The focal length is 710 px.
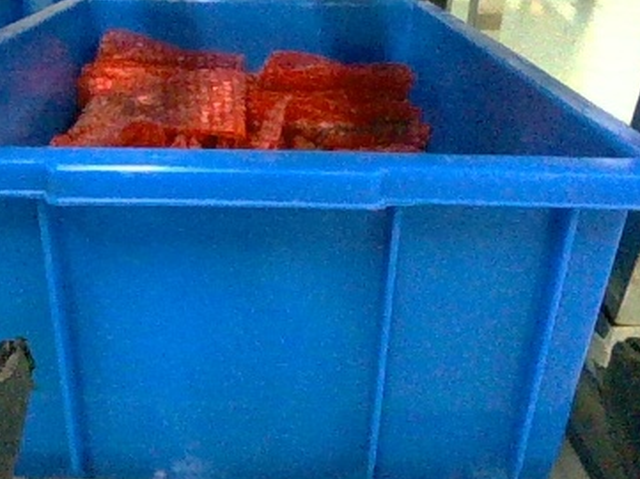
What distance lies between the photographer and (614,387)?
0.346 ft

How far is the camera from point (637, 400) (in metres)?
0.099

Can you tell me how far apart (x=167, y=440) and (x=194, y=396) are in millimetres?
31

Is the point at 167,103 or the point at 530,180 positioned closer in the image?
the point at 530,180

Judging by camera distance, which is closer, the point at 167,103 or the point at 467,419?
the point at 467,419

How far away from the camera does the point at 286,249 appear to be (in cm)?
27.7

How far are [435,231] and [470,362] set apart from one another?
6.9 cm

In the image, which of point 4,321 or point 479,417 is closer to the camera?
point 4,321

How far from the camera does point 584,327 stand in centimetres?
31.0

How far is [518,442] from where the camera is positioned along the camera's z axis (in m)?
0.335

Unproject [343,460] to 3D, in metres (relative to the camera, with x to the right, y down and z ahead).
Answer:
(0.010, 0.102, 0.337)

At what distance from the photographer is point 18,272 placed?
10.94 inches

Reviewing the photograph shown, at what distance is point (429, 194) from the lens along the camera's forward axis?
263 mm

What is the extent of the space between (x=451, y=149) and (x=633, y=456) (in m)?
0.466

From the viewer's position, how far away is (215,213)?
0.874 feet

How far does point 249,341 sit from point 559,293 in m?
0.126

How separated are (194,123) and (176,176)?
1.012 feet

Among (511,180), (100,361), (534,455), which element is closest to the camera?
(511,180)

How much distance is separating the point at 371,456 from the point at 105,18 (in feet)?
1.723

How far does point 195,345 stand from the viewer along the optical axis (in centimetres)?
29.9

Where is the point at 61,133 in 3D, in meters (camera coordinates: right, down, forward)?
(-0.217, -0.089, 0.576)

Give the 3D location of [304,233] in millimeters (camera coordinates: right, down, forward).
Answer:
(-7, -3, 273)

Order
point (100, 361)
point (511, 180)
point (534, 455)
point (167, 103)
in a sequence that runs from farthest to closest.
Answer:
1. point (167, 103)
2. point (534, 455)
3. point (100, 361)
4. point (511, 180)
